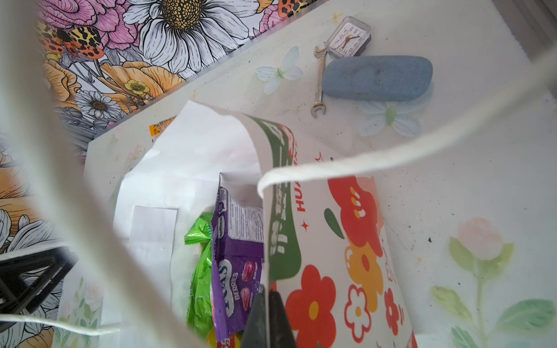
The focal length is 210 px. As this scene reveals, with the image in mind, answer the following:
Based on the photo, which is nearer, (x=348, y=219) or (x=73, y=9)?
(x=348, y=219)

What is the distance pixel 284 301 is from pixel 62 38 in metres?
0.731

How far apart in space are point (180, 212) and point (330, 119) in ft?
0.975

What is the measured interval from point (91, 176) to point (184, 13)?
58.2cm

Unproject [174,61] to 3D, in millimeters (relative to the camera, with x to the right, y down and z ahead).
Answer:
(-288, -287, 577)

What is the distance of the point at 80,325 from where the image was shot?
0.505 meters

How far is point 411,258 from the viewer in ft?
0.936

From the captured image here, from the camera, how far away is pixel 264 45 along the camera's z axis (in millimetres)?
513

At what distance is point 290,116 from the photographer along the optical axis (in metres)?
0.425

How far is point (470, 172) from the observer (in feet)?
0.947

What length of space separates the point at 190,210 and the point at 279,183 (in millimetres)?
121

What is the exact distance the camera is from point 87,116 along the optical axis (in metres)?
0.703

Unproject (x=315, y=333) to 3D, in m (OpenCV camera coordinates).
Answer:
(0.018, 0.073, 0.100)

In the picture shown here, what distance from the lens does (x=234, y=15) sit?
1.651 ft

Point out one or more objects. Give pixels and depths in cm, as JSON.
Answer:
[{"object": "blue-grey oblong case", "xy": [377, 78], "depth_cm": 33.8}, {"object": "square clock", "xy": [350, 37], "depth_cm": 39.0}, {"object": "small metal wrench", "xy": [319, 79], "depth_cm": 42.1}]

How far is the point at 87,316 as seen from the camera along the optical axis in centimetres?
50.4

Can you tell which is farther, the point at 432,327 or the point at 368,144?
the point at 368,144

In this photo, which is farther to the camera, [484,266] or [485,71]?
[485,71]
